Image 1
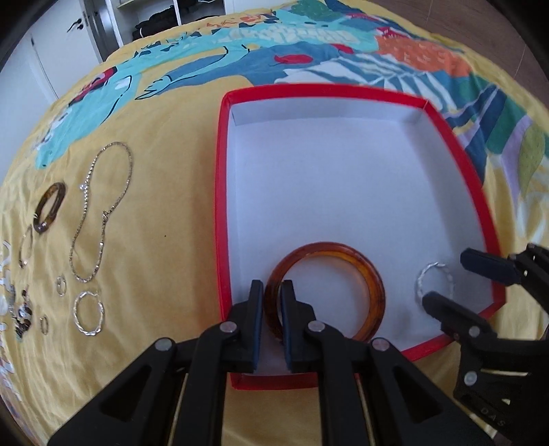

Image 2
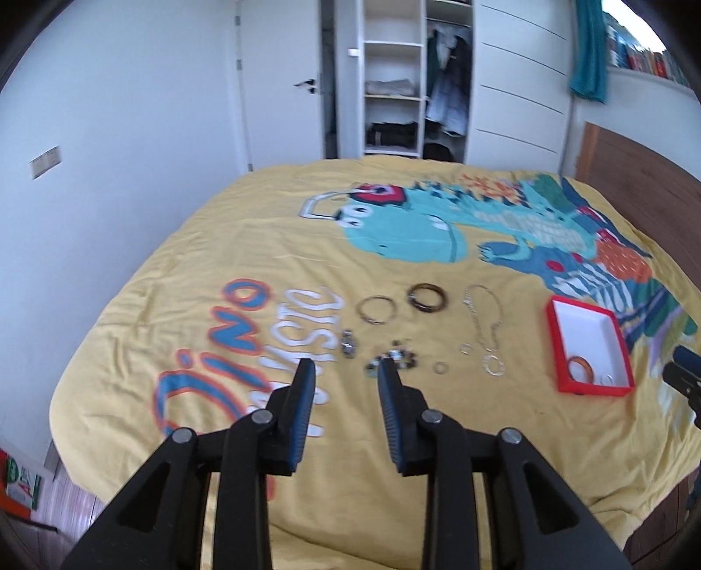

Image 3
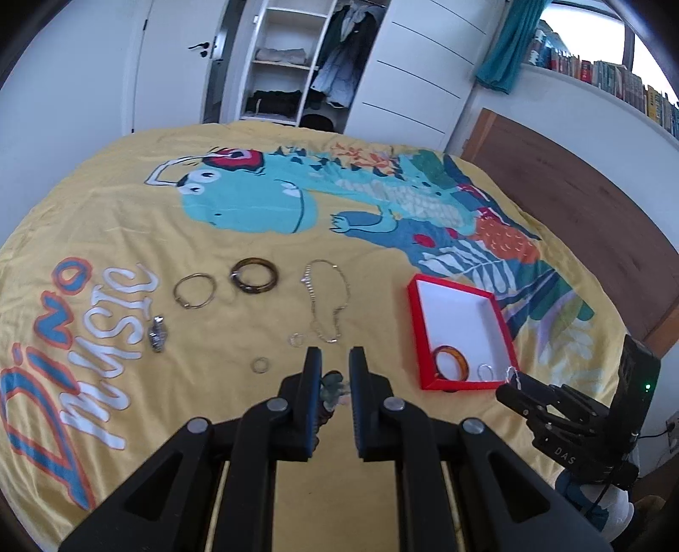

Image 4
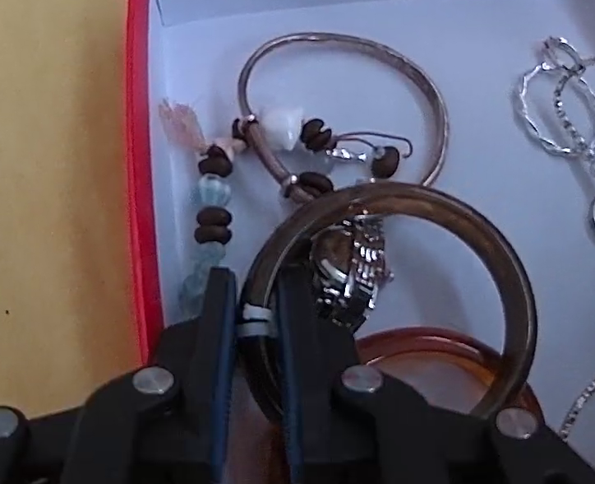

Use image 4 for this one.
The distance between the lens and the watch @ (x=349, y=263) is 13.1 cm.
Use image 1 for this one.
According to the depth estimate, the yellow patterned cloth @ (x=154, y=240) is 13.8 cm from the camera.
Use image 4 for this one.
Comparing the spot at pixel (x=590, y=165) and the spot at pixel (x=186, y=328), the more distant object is the spot at pixel (x=590, y=165).
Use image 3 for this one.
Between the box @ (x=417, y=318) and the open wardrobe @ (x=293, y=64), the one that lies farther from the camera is the open wardrobe.
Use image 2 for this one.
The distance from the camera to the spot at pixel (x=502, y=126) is 119.5 cm.
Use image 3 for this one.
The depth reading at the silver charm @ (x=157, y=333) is 28.2 cm.
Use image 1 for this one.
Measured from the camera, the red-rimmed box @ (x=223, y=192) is 12.0 cm away.
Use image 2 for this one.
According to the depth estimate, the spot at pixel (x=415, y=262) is 58.0 cm from the camera.
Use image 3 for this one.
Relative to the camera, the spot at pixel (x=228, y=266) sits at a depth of 39.9 cm.
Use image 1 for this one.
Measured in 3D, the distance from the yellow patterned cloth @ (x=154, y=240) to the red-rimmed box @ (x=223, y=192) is 6.8 cm.
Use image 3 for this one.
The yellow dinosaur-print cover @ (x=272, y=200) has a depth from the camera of 56.9 cm.
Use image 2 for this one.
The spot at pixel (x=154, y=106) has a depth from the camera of 99.7 cm.
